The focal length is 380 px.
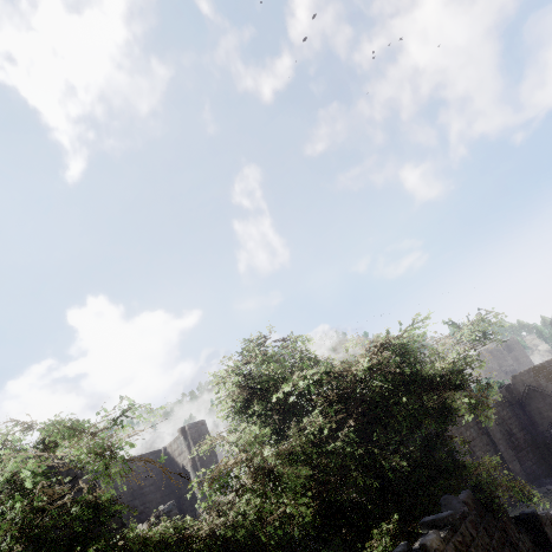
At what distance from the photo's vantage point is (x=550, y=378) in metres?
36.3

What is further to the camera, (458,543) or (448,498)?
(448,498)

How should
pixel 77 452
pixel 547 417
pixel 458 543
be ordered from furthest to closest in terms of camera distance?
1. pixel 547 417
2. pixel 458 543
3. pixel 77 452

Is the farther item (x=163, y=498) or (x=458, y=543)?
(x=163, y=498)

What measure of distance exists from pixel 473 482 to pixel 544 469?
1347 inches

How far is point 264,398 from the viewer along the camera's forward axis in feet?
37.0

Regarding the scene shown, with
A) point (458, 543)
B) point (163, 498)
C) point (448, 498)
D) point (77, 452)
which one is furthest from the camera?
point (163, 498)

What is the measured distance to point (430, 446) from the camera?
10712 millimetres

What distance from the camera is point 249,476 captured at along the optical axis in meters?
8.42

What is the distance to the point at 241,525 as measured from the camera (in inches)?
418

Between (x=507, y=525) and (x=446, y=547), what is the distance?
4009 millimetres

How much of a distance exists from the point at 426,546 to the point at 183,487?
21396 millimetres

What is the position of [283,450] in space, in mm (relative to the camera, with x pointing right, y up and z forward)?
(178, -4253, 8855)

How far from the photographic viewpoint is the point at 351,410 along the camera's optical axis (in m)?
9.54

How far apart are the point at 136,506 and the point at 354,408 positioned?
2120cm

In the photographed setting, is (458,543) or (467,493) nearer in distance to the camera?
(458,543)

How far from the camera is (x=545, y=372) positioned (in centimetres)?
3661

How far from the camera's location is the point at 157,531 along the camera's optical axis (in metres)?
9.02

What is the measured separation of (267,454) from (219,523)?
339 centimetres

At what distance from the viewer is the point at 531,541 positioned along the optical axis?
10.8 metres

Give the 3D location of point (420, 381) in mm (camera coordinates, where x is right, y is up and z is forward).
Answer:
(4111, -3037, 10508)

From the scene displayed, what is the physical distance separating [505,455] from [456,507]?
31420 millimetres

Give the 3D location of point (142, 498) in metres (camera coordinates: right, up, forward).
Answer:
(-8.71, -14.63, 23.99)
